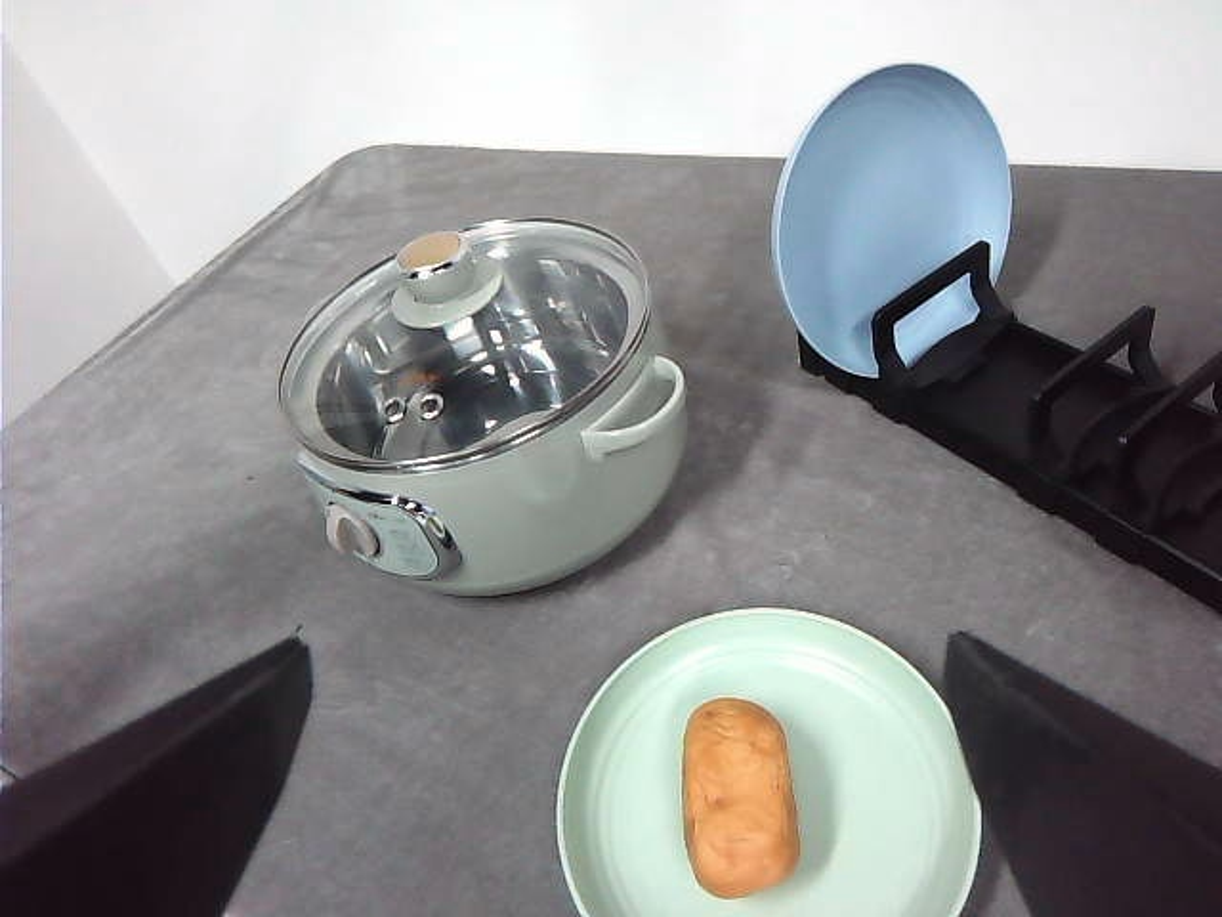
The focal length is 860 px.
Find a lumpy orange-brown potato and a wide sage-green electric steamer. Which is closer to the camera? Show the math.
Lumpy orange-brown potato: pixel (741, 795), depth ≈ 38.6 cm
Wide sage-green electric steamer: pixel (499, 459), depth ≈ 46.4 cm
Compare the depths: 38.6 < 46.4
Answer: lumpy orange-brown potato
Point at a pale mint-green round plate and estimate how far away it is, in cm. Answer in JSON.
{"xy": [631, 753], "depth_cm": 45.8}
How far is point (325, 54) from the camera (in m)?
1.06
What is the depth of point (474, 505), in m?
0.48
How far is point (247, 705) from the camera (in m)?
0.10
